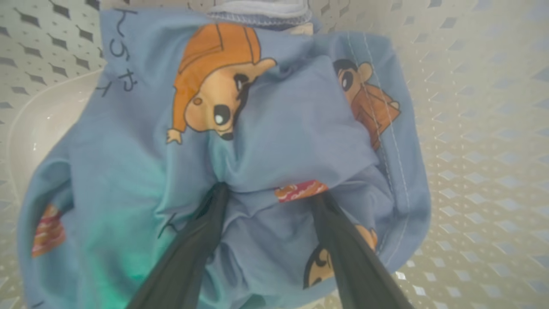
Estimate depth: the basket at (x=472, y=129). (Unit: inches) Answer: 4.2
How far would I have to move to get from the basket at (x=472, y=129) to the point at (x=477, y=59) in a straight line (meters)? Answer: 0.035
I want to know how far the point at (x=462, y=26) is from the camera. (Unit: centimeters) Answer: 8.9
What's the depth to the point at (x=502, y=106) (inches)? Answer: 3.6
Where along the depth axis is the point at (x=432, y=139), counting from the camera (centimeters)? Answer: 12.8
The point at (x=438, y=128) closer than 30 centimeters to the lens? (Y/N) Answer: Y
